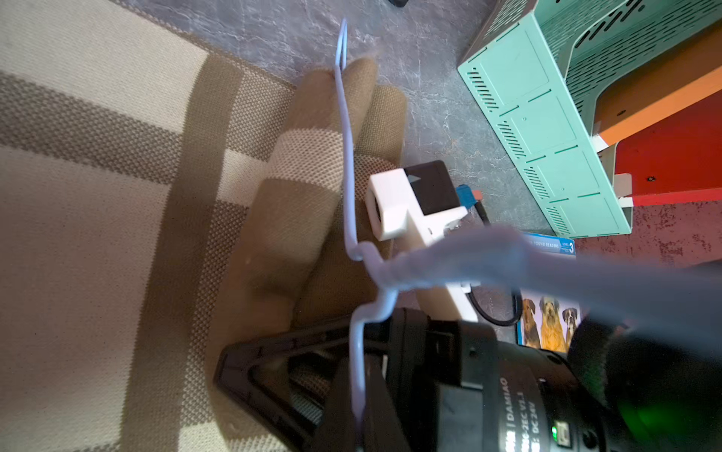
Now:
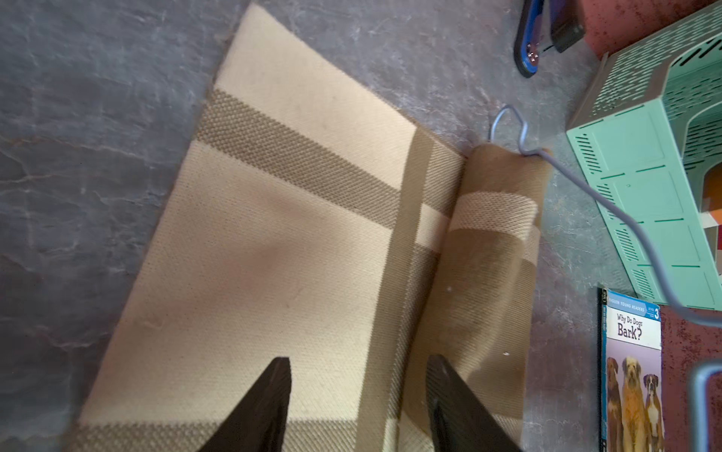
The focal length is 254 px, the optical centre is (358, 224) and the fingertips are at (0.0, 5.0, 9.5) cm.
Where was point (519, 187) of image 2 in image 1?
[330, 120]
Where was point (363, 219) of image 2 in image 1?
[108, 173]
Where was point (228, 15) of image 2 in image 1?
out of view
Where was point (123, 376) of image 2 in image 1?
out of view
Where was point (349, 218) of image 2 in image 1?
[79, 173]
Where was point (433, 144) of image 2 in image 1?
[242, 74]
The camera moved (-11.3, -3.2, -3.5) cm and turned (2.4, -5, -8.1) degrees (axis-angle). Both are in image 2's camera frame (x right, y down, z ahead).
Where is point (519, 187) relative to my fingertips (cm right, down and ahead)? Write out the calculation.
Same point in image 1: (330, 120)
Lens distortion: small
Without the rotation = (330, 120) rotated by (-2.4, 5, 8.1) degrees = (366, 131)
Disparity in x = 366 - 519 = -153 px
Pixels from centre = 366 - 358 = 8 px
Depth = (focal length * move right - pixels from centre * move ahead) / disparity = (254 * (-11.3) - 8 * (-3.5)) / (-153) = (-2870.2 - (-28)) / (-153) = -2842.2 / (-153) = 18.6 cm
Right of the camera ≈ 11.8 cm
Down from the camera ≈ -2.5 cm
From the fingertips = (right, down, depth) - fingertips = (11.8, -2.5, 18.6) - (0.0, 5.0, 9.5) = (11.8, -7.5, 9.1) cm
Between the fingers? no
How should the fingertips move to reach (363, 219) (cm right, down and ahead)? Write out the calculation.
Same point in image 1: (108, 173)
Lens distortion: small
Without the rotation = (108, 173) rotated by (-2.4, 5, 8.1) degrees = (158, 157)
Disparity in x = 158 - 363 = -205 px
Pixels from centre = 158 - 358 = -200 px
Depth = (focal length * move right - pixels from centre * move ahead) / disparity = (254 * (-11.3) - (-200) * (-3.5)) / (-205) = (-2870.2 - 700) / (-205) = -3570.2 / (-205) = 17.4 cm
Right of the camera = (x - centre x) * depth / focal length = (363 - 358) * 17.4 / 254 = 0.3 cm
Down from the camera = (y - centre y) * depth / focal length = (219 - 224) * 17.4 / 254 = -0.3 cm
From the fingertips = (right, down, depth) - fingertips = (0.3, -0.3, 17.4) - (0.0, 5.0, 9.5) = (0.3, -5.3, 7.9) cm
Between the fingers? no
